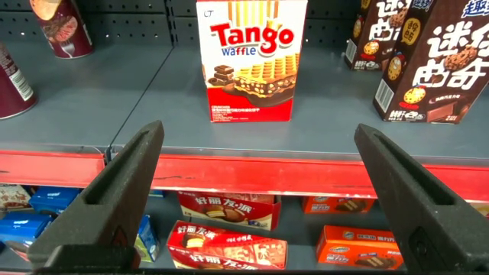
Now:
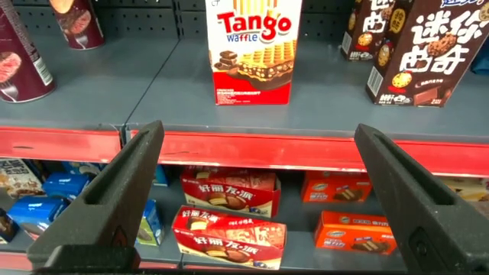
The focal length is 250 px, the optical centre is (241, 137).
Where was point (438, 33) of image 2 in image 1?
[458, 46]
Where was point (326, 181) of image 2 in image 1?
hidden
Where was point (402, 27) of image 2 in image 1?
[416, 39]
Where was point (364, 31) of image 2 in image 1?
[371, 39]
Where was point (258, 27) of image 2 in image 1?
[257, 40]
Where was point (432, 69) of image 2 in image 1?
[448, 84]
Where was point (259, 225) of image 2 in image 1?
[258, 242]
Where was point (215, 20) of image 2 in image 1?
[208, 32]
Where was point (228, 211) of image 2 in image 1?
[226, 225]
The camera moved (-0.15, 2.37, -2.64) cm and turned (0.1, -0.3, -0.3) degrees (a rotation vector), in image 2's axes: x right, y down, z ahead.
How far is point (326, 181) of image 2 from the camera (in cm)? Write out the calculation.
Match in image 1: hidden, so can't triangulate
Depth: about 60.5 cm
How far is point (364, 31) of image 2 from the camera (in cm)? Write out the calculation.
Match in image 1: (371, 39)
Lens distortion: small
Without the rotation = (371, 39) rotated by (-0.1, 0.3, 0.3) degrees = (373, 40)
Disparity in x = 373 - 364 = 9 px, too small to triangulate
Depth: about 37.0 cm
